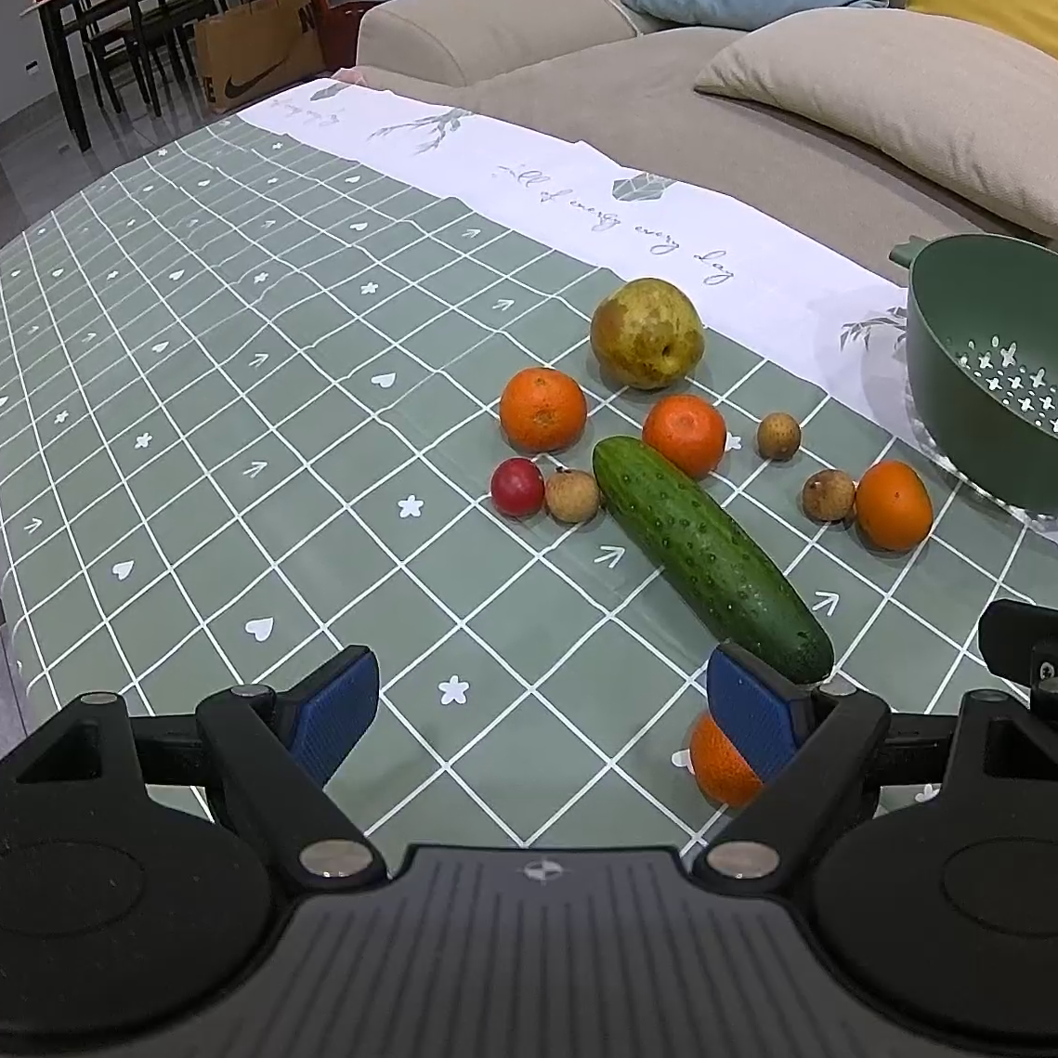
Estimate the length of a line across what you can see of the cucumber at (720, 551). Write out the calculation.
True size ≈ 3.9 cm
Opposite edges: (677, 589), (744, 531)
Size in pixels = √((744 − 677)² + (589 − 531)²) = 89 px
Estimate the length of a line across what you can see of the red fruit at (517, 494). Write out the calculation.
True size ≈ 2.9 cm
Opposite edges: (517, 457), (517, 516)
Size in pixels = 516 − 457 = 59 px
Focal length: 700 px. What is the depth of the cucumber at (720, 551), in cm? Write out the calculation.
Distance from the camera = focal length × true size / size in pixels = 700 × 3.9 / 89 = 30.7 cm
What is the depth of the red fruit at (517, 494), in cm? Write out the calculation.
Distance from the camera = focal length × true size / size in pixels = 700 × 2.9 / 59 = 34.4 cm
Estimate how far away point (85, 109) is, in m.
2.644
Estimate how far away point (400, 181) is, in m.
0.595
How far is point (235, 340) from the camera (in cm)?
46.2
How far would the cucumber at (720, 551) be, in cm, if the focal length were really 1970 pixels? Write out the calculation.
Distance from the camera = focal length × true size / size in pixels = 1970 × 3.9 / 89 = 86.3 cm
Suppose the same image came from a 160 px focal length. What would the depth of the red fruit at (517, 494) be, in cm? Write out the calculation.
Distance from the camera = focal length × true size / size in pixels = 160 × 2.9 / 59 = 7.9 cm
